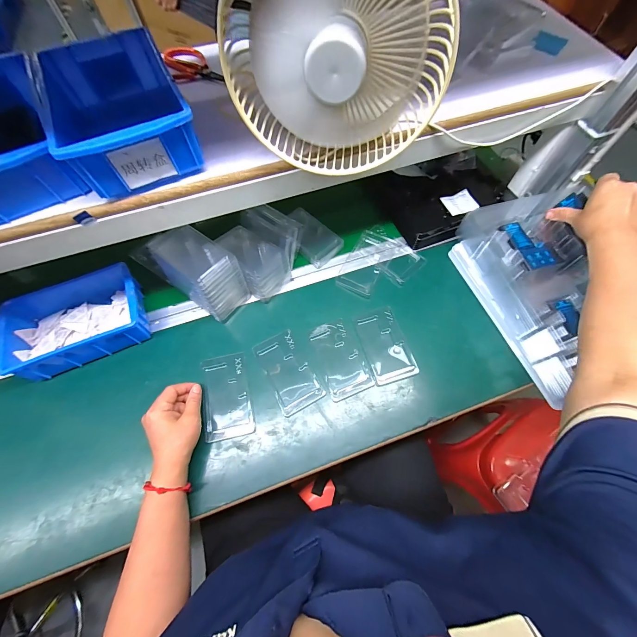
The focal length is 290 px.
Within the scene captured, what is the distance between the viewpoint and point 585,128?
1.535 ft

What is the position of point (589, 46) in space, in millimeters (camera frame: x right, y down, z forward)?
(425, -426, 461)

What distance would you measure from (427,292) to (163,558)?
0.54 m

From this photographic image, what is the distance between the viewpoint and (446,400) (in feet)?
1.53

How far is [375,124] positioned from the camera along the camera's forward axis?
33.5cm

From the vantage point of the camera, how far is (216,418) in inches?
17.94

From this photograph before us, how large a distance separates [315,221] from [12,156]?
42.2 cm

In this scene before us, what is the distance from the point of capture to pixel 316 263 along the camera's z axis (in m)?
0.56

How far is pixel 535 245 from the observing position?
19.17 inches

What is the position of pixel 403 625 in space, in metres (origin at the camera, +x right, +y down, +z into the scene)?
(0.047, 0.170, 0.163)

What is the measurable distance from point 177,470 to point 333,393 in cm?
23.6

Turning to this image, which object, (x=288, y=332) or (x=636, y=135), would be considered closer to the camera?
(x=288, y=332)

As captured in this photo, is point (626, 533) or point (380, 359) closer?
point (626, 533)

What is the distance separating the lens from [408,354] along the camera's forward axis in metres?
0.49

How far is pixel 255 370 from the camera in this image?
0.48 metres

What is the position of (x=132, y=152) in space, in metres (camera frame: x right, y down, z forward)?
(-0.187, -0.167, 0.294)

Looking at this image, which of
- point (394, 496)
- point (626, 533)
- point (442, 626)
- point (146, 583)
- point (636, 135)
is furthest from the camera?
point (636, 135)

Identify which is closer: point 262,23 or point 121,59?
point 262,23

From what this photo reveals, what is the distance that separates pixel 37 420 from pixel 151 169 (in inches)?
18.95

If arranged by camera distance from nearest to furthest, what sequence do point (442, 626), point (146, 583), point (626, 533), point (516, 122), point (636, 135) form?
point (442, 626) < point (626, 533) < point (146, 583) < point (516, 122) < point (636, 135)

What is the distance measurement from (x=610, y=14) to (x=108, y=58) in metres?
2.60

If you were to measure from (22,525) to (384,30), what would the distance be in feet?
2.90

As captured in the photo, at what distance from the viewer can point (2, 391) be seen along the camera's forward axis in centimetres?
47.2
